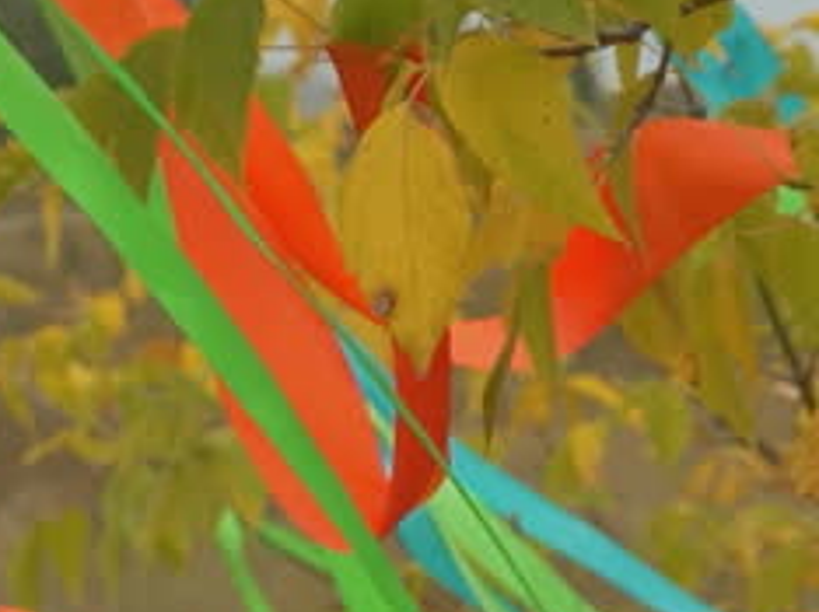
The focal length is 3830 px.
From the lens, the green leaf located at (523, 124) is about 98.8 centimeters away.
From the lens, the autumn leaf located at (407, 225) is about 98.1 centimeters away.
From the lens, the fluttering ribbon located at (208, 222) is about 119.1 centimeters away.
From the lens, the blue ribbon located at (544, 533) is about 153.3 centimeters away.
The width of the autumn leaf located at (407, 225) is 3.2 centimeters.
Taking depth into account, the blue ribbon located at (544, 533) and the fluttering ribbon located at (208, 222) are 38.4 centimeters apart.
